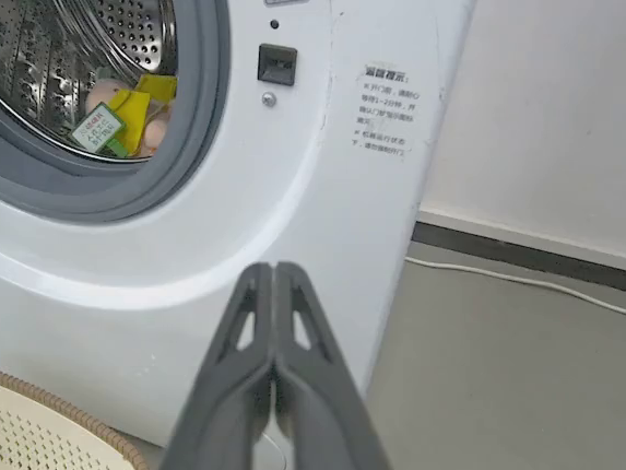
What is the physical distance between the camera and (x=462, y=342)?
80.6cm

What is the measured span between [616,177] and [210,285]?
26.65 inches

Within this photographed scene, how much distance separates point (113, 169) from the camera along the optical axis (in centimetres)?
47.9

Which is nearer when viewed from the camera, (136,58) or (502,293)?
(136,58)

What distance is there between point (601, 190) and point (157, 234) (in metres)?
0.699

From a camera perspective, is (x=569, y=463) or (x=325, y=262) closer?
(x=325, y=262)

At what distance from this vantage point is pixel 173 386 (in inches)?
19.70

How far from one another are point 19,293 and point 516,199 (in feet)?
2.401

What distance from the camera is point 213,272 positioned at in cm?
41.5

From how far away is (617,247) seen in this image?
2.893 ft

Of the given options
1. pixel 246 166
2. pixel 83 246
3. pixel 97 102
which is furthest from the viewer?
pixel 97 102

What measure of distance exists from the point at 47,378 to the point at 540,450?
1.952ft

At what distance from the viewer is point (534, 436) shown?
0.693 m

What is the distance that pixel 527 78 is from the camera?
0.780 metres

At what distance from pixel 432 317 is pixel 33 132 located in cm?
61.1

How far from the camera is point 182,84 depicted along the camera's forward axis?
332 mm

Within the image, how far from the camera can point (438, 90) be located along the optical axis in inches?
10.98

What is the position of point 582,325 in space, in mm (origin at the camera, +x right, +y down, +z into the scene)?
(411, 138, 855)

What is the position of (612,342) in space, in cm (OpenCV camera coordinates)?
(44.3, 16.0, 83.1)

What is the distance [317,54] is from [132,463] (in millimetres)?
368

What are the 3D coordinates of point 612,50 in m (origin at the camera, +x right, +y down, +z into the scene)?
(0.387, -0.240, 0.733)

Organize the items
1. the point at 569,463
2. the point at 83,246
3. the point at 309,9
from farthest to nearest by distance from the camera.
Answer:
1. the point at 569,463
2. the point at 83,246
3. the point at 309,9

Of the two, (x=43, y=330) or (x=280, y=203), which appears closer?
(x=280, y=203)
